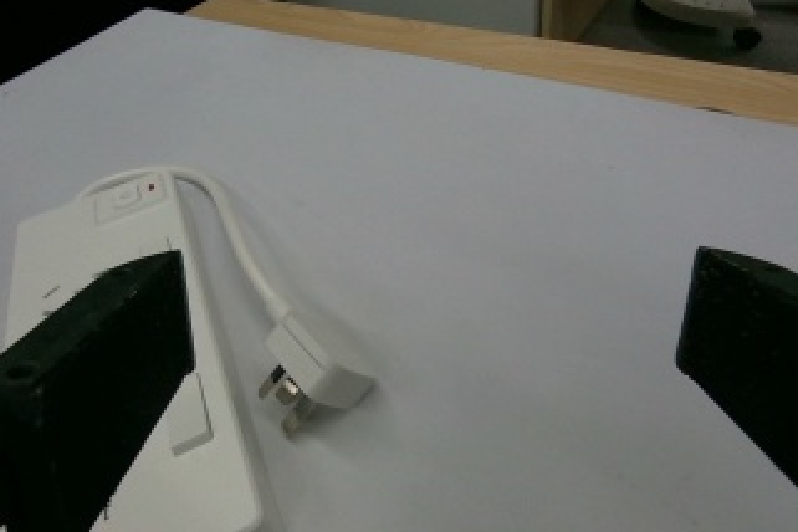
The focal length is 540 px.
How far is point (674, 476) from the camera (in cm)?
17.7
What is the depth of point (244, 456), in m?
0.176
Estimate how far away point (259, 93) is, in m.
0.407
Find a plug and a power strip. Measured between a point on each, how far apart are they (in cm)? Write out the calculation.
Plug: at (319, 376), depth ≈ 18.5 cm
Power strip: at (187, 488), depth ≈ 17.0 cm
Offset across the image ≈ 5.1 cm
Depth offset = 18.5 - 17.0 = 1.5 cm
Distance = √(offset across the image² + depth offset²) = √(5.1² + 1.5²) = 5.3 cm
